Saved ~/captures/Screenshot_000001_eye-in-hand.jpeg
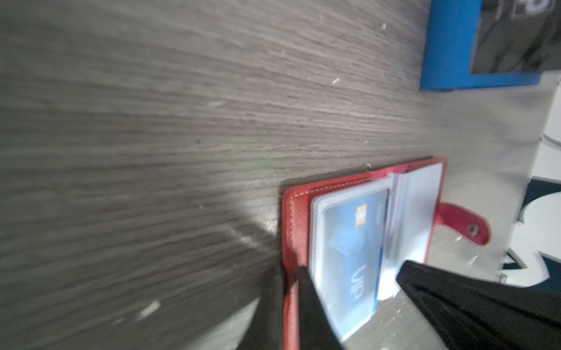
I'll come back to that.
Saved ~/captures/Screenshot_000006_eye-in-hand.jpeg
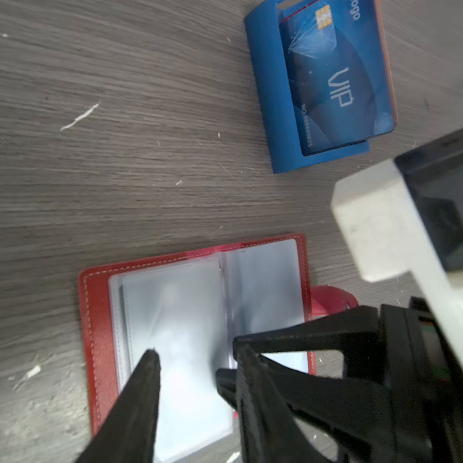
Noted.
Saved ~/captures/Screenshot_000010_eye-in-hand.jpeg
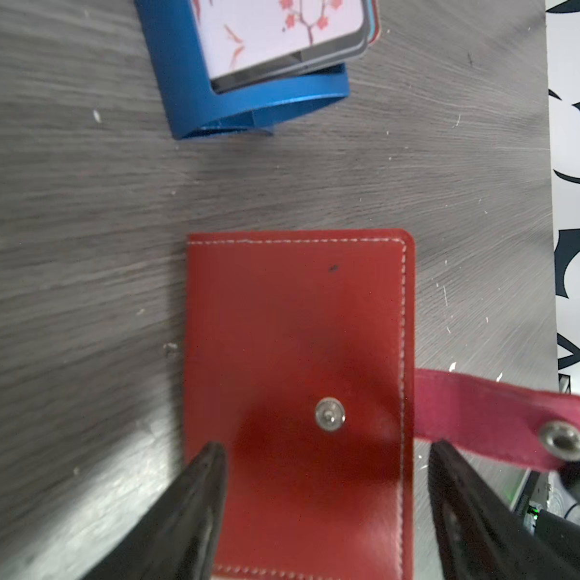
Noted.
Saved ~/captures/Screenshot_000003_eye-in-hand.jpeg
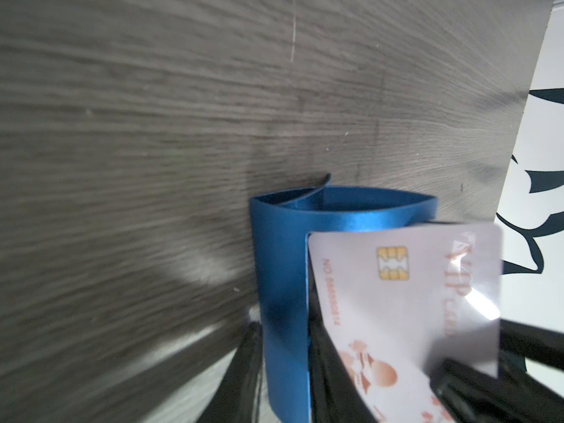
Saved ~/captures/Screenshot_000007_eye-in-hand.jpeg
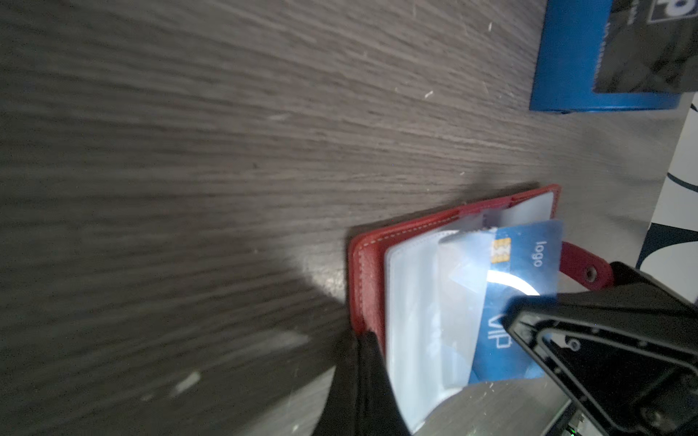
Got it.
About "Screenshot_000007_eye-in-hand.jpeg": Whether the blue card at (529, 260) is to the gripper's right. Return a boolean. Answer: true
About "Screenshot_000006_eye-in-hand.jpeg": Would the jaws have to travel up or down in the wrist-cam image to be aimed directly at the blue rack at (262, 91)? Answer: up
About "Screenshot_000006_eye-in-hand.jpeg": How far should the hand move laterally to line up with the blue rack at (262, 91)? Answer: right: 0.051 metres
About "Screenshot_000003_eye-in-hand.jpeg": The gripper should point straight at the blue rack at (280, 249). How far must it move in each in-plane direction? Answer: right: 0.001 metres and up: 0.041 metres
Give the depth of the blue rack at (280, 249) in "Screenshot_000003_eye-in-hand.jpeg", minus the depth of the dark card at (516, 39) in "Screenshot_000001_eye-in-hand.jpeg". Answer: -0.031 metres
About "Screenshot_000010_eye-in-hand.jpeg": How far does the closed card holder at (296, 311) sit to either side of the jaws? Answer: left: 0.006 metres
